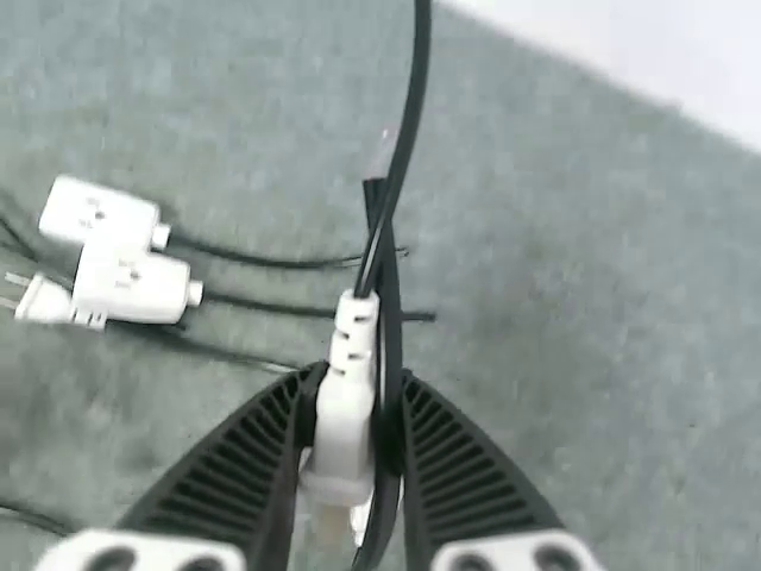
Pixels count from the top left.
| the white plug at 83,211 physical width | 26 millimeters. |
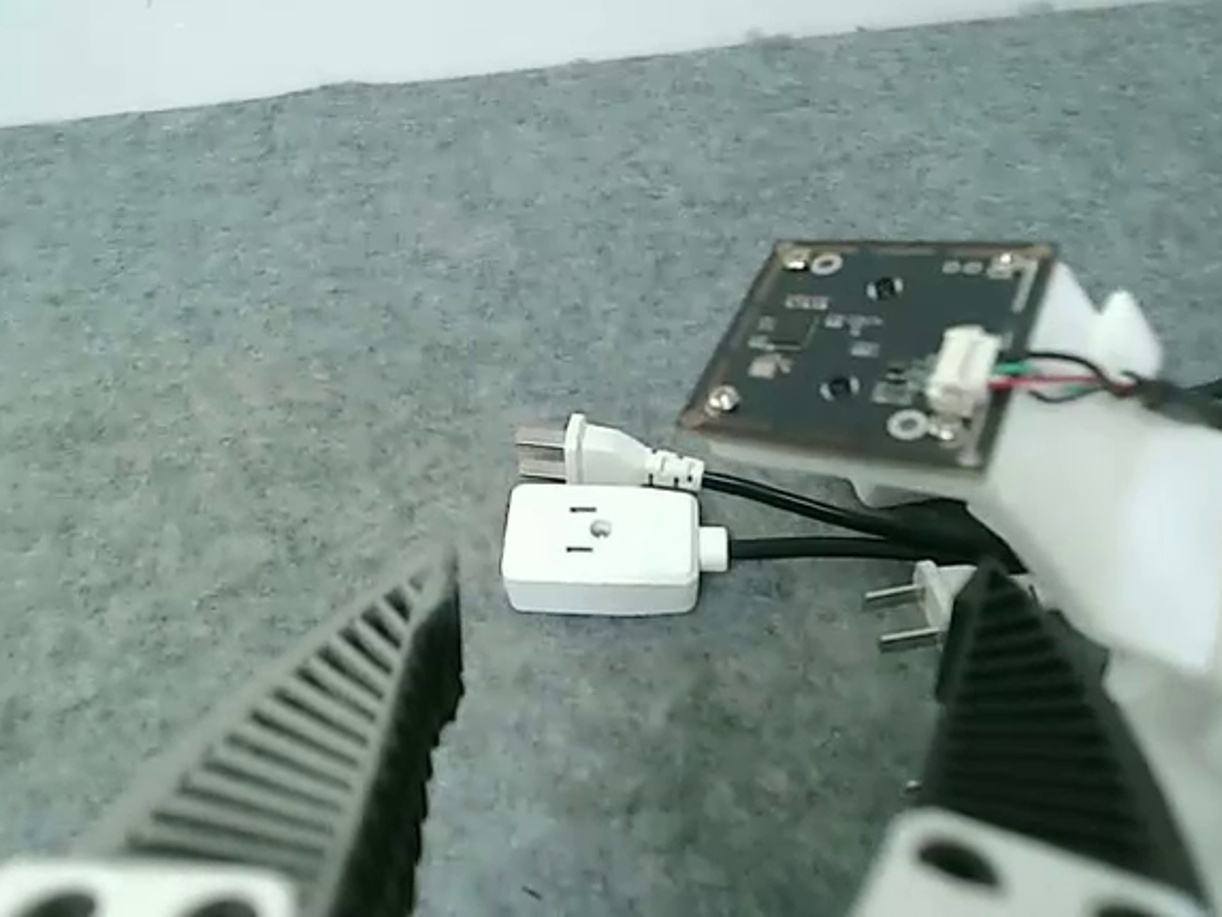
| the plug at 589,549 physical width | 33 millimeters. |
